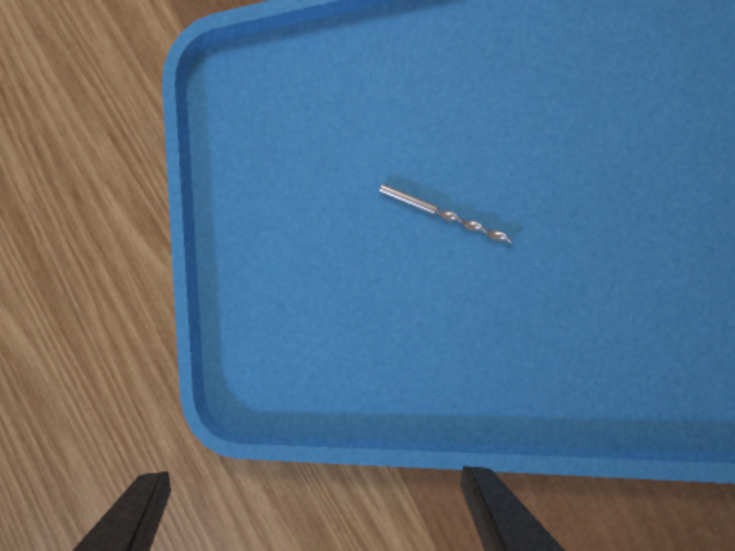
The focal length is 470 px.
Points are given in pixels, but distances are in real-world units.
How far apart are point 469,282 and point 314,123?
0.100 meters

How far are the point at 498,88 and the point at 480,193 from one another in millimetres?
44

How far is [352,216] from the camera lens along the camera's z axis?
0.210m

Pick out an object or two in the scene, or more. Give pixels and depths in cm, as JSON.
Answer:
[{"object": "tray", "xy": [542, 149], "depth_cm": 19.5}]

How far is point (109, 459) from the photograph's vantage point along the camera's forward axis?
0.792 ft

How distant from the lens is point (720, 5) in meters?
0.183

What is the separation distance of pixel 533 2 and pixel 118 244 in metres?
0.225

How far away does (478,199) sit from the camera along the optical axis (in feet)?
0.655

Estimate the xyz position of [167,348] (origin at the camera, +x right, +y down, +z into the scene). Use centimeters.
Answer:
(-10.4, 3.8, 23.4)

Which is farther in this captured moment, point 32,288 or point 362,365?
point 32,288

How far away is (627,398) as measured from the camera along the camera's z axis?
19.0cm

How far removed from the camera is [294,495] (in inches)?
8.73

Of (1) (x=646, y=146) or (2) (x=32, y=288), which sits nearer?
(1) (x=646, y=146)

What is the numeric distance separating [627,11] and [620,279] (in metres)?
0.103

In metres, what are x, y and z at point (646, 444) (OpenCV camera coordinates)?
(0.107, 0.065, 0.189)

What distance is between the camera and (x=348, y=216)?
0.210 m

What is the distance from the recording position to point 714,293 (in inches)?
7.27
